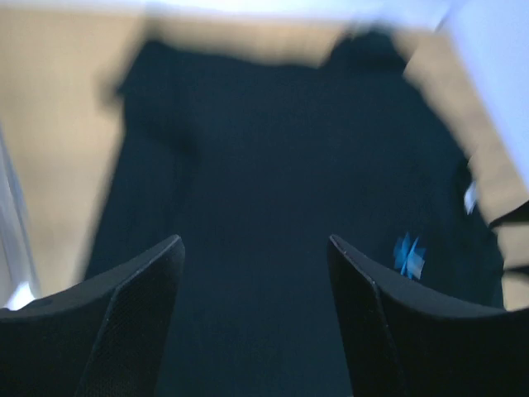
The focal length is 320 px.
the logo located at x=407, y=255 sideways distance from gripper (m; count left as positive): -0.21
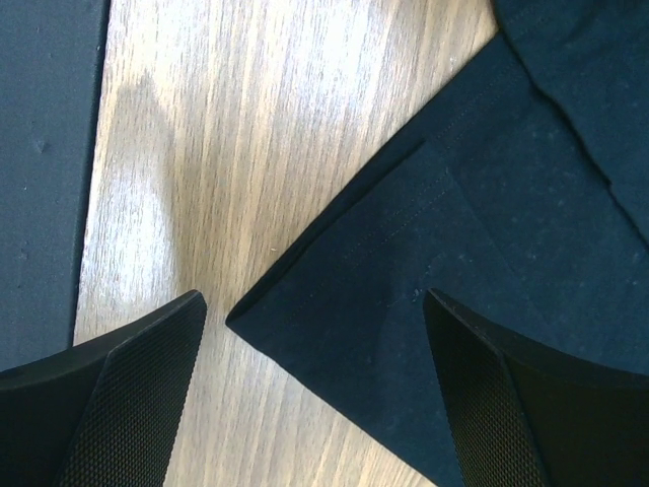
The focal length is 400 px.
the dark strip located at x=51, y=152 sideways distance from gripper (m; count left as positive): +0.09
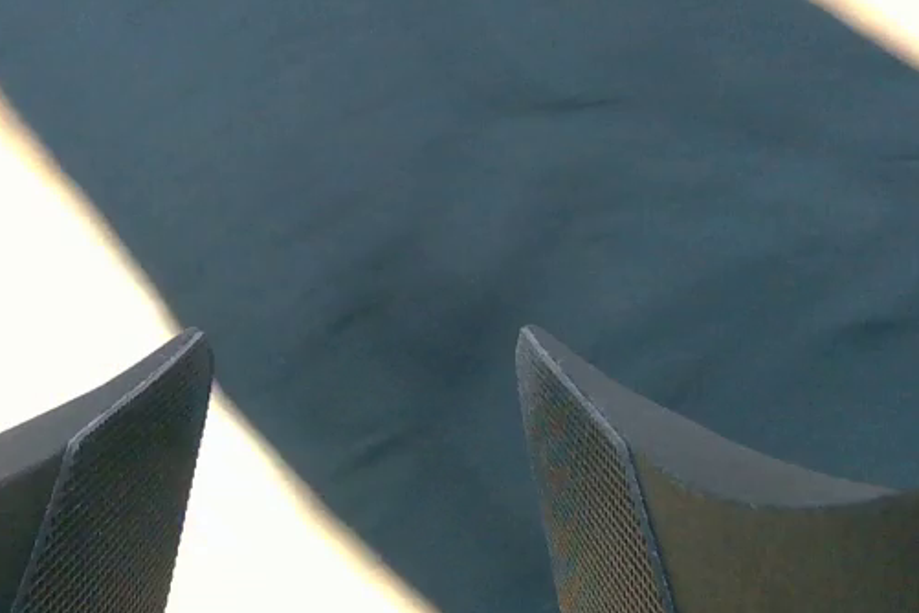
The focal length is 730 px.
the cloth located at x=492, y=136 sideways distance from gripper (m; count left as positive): -0.05
